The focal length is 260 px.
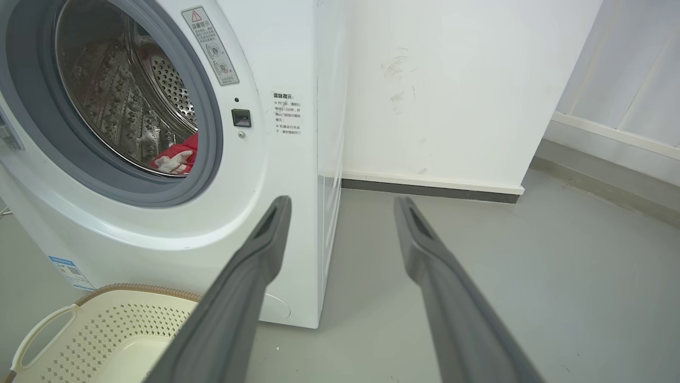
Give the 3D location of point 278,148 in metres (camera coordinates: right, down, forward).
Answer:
(-0.075, -0.050, 0.330)

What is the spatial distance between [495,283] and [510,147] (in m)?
0.47

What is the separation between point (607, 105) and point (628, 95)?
83 millimetres

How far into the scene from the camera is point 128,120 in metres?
0.65

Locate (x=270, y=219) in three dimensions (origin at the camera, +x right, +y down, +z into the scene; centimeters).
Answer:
(-2.5, 1.2, 9.7)

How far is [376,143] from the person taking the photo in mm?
960

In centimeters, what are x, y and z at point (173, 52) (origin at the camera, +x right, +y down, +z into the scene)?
(-19.0, -15.7, 29.6)

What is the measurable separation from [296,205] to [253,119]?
0.13m

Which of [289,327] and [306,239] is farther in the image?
[289,327]

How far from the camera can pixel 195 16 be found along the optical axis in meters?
0.28

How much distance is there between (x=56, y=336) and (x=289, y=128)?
1.787 feet

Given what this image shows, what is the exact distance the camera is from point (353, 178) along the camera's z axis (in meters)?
1.04

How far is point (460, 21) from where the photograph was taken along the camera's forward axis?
0.73m

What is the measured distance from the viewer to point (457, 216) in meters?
0.94

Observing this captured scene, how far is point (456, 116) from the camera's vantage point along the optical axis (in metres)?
0.86

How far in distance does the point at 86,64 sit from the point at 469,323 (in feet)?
2.40

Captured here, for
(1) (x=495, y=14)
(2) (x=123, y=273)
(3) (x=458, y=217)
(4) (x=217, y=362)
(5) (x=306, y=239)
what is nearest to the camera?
(4) (x=217, y=362)

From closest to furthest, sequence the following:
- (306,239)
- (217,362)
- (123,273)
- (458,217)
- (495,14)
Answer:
(217,362) → (306,239) → (123,273) → (495,14) → (458,217)

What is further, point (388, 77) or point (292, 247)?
point (388, 77)

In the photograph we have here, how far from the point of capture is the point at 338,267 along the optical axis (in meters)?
0.74

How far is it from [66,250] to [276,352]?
0.49 m

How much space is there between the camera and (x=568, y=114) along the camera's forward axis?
118.9cm

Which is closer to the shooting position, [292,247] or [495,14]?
[292,247]
